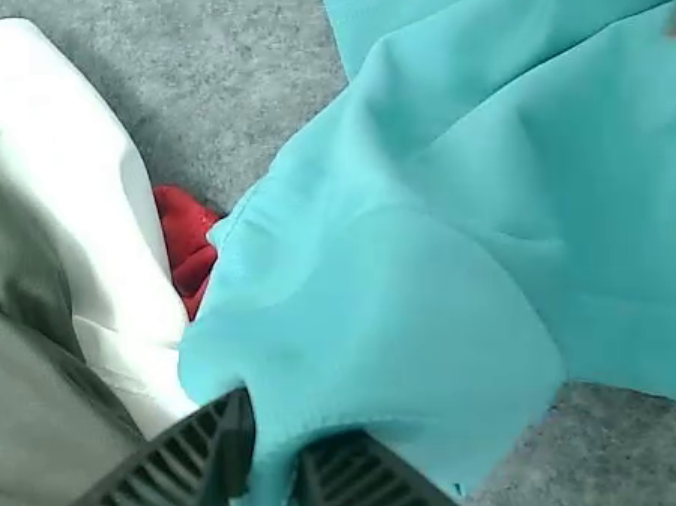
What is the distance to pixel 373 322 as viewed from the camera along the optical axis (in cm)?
13.2

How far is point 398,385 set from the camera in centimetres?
12.8

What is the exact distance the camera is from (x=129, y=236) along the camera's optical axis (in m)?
0.243

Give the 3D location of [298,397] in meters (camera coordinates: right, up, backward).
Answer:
(-0.007, -0.026, -0.122)

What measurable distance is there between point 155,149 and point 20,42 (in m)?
0.069

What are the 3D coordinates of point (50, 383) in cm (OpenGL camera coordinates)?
(-9.0, -4.1, -20.6)

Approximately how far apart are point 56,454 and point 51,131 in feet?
0.415

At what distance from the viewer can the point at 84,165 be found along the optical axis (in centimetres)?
25.6

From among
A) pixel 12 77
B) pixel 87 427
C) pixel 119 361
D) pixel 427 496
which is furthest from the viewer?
pixel 12 77

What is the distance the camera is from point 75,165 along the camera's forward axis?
256 millimetres

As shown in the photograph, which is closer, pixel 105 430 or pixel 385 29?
pixel 105 430

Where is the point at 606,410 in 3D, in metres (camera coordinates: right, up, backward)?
(0.103, -0.061, -0.263)

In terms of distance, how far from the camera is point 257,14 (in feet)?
0.986

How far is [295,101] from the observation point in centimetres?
29.3

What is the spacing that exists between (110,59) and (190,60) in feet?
0.122

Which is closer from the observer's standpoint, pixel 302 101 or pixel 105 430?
pixel 105 430

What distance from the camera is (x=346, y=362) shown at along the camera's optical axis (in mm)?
127

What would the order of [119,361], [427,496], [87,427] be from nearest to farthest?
1. [427,496]
2. [87,427]
3. [119,361]

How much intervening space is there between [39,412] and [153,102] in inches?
5.83

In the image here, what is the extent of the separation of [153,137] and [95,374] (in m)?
0.117

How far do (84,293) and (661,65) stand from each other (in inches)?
8.14

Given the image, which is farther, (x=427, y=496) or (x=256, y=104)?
(x=256, y=104)

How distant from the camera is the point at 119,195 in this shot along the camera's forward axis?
0.248 metres
